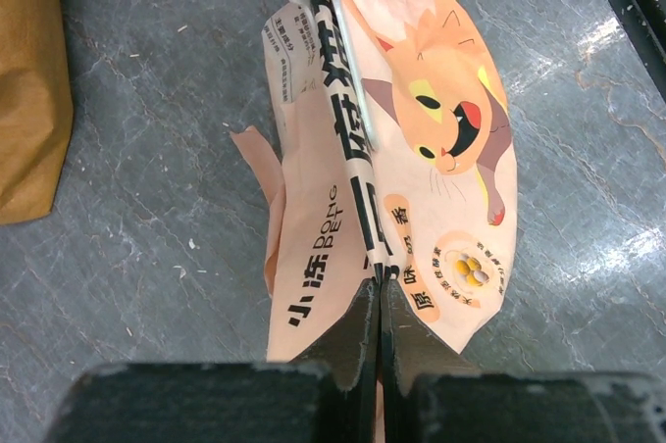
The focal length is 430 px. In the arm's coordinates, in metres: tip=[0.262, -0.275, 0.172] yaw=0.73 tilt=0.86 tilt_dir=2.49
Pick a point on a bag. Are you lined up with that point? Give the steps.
Bag: pixel (18, 97)
Going straight down, the gripper lands at: (430, 253)
Error right in the image: about -0.277 m
Error up in the image: about 0.108 m
Image right, in the arm's axes = (cos(yaw), sin(yaw)) = (cos(0.73), sin(0.73)) = (0.745, 0.667)
Image up, in the arm's axes = (-sin(yaw), cos(yaw)) = (-0.667, 0.745)
Move = error right * image right + error up * image up = -0.277 * (0.745, 0.667) + 0.108 * (-0.667, 0.745) = (-0.278, -0.104) m
New position = tip + move = (0.262, -0.275) + (-0.278, -0.104) = (-0.016, -0.379) m
Length of the move = sqrt((-0.278)^2 + (-0.104)^2) = 0.297 m
Lined up (within 0.02 m)? 0.297 >= 0.02, so no
